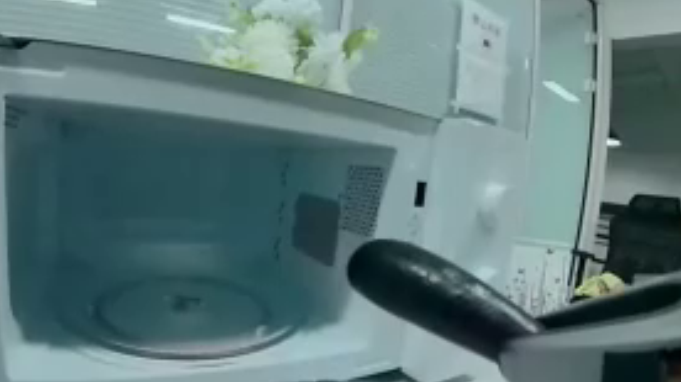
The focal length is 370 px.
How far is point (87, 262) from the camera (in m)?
0.415
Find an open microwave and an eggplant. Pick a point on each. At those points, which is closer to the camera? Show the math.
Open microwave: at (161, 242), depth ≈ 48.2 cm
Eggplant: at (437, 289), depth ≈ 18.3 cm
Comparison: 18.3 < 48.2
Answer: eggplant
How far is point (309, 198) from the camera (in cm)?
43.3
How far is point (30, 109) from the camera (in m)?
0.197
